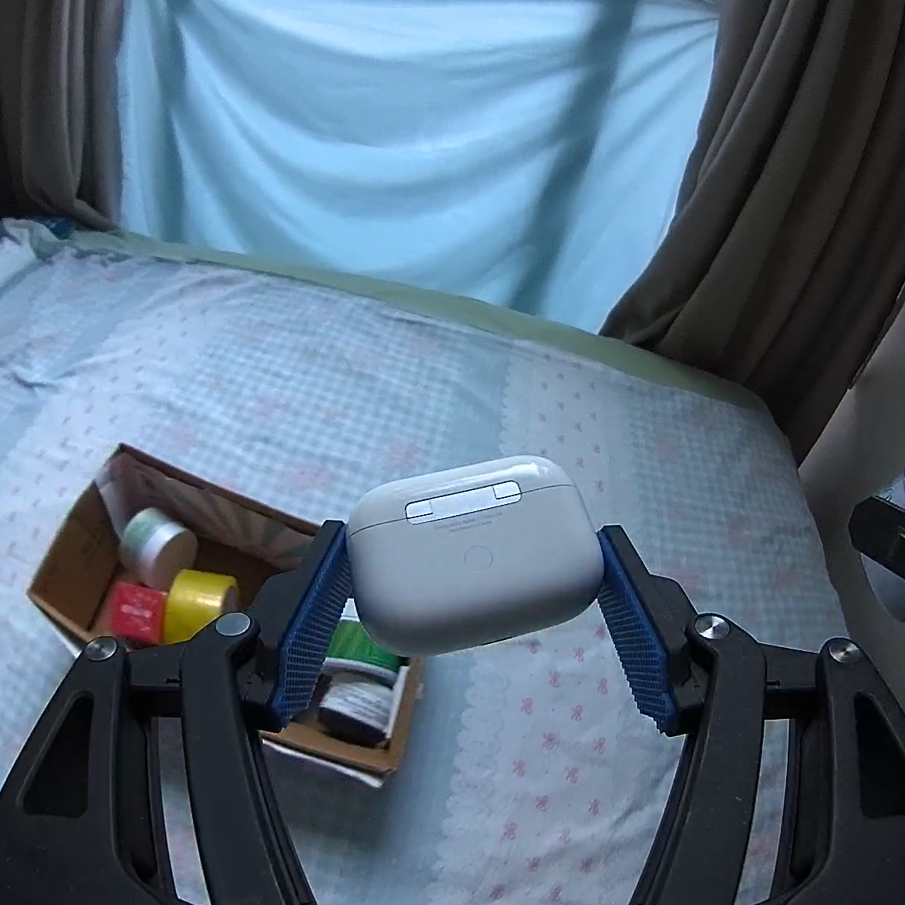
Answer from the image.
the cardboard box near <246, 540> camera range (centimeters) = 38.7
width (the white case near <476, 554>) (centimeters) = 5.3
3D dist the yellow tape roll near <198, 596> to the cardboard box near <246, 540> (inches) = 3.9
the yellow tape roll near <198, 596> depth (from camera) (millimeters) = 289
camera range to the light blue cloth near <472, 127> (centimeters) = 79.7
